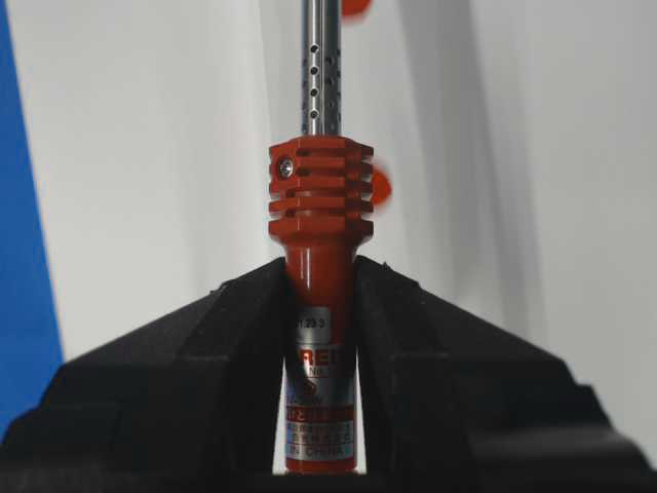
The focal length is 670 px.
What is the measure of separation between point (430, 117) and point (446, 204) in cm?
2.9

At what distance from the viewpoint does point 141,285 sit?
0.236 m

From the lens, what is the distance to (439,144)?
21.7 cm

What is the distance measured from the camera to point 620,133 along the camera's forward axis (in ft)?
0.744

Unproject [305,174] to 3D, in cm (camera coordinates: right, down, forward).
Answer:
(-0.4, -1.8, 14.6)

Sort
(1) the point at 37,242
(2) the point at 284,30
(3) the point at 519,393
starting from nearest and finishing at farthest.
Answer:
(3) the point at 519,393
(2) the point at 284,30
(1) the point at 37,242

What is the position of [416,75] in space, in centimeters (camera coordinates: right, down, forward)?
(2.9, -5.8, 21.3)

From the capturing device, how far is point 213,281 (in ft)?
0.771

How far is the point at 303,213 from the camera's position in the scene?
5.73 inches

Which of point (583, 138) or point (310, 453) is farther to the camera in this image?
point (583, 138)

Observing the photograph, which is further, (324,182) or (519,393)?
(324,182)

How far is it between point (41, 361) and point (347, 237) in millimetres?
157

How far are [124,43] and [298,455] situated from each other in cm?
15.6

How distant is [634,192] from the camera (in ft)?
0.750

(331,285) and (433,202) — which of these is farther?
(433,202)

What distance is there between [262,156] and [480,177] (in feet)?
0.247

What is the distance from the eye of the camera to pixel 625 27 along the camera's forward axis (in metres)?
0.223

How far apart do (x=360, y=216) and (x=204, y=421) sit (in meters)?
0.087

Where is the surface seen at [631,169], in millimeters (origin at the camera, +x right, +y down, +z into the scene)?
(105, -29, 228)

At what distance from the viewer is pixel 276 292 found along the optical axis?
0.427 ft

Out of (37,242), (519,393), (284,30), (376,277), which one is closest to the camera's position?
(519,393)

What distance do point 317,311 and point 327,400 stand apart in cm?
1.9

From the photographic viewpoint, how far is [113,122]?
23.0 centimetres
